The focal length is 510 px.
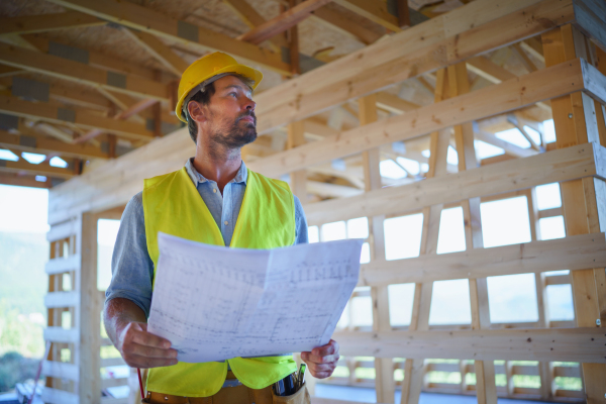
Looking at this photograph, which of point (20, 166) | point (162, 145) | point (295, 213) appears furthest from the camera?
point (20, 166)

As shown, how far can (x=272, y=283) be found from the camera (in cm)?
105

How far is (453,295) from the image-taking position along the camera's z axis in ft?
25.9

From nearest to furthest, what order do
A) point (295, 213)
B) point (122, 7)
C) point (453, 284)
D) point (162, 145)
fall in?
point (295, 213), point (122, 7), point (162, 145), point (453, 284)

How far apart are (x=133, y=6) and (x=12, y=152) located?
4.03 meters

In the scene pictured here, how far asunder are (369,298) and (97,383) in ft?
15.0

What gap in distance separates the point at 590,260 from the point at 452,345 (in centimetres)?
90

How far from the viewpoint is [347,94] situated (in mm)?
3668

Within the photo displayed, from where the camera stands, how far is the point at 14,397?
23.8 feet

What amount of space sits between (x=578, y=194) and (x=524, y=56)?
254 centimetres

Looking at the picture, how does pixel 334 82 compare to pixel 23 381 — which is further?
pixel 23 381

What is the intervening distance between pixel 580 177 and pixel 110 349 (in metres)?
10.2

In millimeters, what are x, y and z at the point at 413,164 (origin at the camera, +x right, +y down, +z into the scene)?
(1731, -593, 7930)

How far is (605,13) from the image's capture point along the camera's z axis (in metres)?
2.89

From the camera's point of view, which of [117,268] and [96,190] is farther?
[96,190]

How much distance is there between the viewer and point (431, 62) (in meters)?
3.19

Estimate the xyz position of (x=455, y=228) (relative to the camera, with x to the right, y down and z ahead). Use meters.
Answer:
(2.27, 0.40, 7.56)

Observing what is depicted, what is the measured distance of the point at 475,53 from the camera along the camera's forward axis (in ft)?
9.75

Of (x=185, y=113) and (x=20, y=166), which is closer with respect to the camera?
(x=185, y=113)

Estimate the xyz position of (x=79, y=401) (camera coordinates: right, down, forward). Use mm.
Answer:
(-2647, 2360, 5992)

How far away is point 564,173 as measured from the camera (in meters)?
2.53

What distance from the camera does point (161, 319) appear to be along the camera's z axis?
107 centimetres

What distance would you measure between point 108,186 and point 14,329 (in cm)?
477
